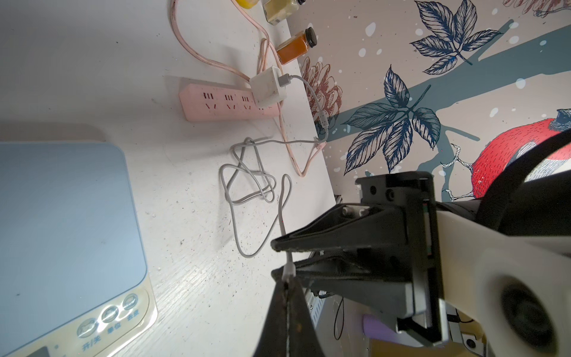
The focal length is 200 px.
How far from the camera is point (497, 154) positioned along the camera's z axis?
0.584 m

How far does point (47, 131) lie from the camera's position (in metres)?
0.173

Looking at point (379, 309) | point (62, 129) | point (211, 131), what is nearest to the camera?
point (379, 309)

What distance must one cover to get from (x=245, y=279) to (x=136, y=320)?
164 millimetres

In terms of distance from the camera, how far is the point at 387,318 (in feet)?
0.459

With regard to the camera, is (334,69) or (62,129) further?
(334,69)

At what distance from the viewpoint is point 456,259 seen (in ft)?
0.344

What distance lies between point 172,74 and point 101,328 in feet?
0.914

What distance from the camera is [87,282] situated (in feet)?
0.511

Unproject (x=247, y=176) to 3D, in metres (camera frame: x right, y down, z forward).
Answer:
(-0.070, 0.004, 0.377)

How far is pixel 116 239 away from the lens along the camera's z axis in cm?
17.4

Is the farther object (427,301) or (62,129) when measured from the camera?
(62,129)

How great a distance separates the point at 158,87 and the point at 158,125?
0.050 m

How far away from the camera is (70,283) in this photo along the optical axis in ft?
0.485

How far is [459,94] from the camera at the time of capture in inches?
22.93

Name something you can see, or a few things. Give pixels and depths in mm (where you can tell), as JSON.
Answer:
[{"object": "pale blue platform", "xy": [62, 216], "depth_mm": 149}, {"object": "white charger cube", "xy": [267, 86], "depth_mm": 369}, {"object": "grey cable", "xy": [247, 173]}, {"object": "pink power strip", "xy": [216, 101], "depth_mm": 306}]

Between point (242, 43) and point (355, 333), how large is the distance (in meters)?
0.905

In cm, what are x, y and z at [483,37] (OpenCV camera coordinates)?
(52.5, -33.7, 52.7)
